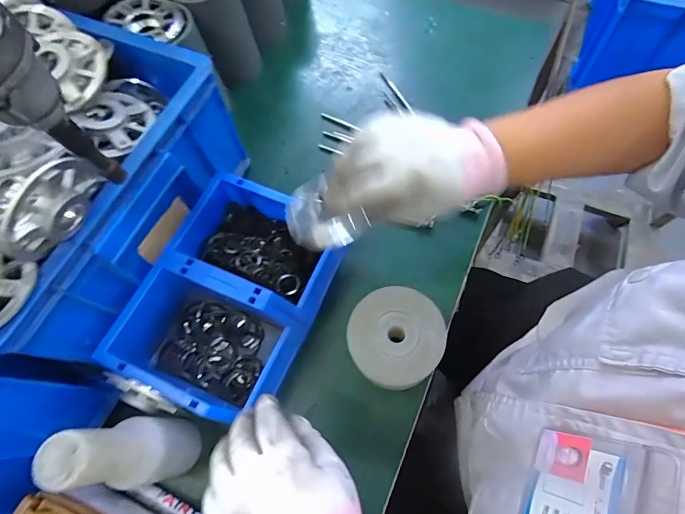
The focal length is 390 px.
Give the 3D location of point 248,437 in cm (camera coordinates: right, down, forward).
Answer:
(-6.4, 12.5, 27.5)

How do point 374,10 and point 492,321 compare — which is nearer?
point 492,321

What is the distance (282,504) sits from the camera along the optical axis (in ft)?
0.762

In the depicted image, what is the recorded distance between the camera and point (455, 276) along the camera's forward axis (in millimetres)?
428

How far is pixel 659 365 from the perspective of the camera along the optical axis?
0.671 ft

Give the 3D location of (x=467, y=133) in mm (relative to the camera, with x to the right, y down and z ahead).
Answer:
(97, -96, 295)

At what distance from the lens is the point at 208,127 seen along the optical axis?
16.16 inches

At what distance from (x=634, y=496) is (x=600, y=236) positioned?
50.10 inches

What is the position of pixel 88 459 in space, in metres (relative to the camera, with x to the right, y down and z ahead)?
(-0.160, 0.128, 0.260)

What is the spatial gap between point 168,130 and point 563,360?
1.220ft

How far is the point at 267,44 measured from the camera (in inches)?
22.11

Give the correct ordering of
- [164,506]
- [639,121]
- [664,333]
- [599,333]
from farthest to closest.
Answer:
[164,506] → [639,121] → [599,333] → [664,333]

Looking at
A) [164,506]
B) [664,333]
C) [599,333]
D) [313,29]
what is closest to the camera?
[664,333]

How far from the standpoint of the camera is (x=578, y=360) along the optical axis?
247 mm

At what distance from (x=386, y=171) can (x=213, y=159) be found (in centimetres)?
23.5

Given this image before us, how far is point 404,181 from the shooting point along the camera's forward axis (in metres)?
0.280

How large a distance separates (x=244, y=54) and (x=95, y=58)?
230 millimetres

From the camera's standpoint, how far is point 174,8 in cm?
44.5

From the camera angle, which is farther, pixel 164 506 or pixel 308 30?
pixel 308 30

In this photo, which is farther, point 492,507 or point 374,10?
point 374,10

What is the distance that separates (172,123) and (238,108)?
202 mm

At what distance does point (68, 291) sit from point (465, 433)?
399 mm

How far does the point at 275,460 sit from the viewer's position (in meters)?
0.246
